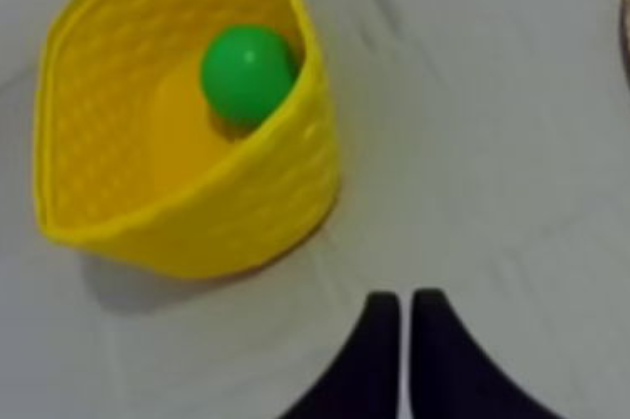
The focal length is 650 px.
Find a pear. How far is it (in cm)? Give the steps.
Pixel: (247, 74)
Opposite edges: (211, 107), (282, 36)
Apparent size = sqrt((282 - 211)**2 + (107 - 36)**2) = 100 px
Physical size ~ 6.7 cm
Depth = focal length * physical size / apparent size = 650 * 6.7 / 100 = 43.5 cm
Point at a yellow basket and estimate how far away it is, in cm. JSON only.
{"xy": [193, 195], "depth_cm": 31.3}
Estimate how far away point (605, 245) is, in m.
0.357
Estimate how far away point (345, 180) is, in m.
0.435
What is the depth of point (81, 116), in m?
0.418
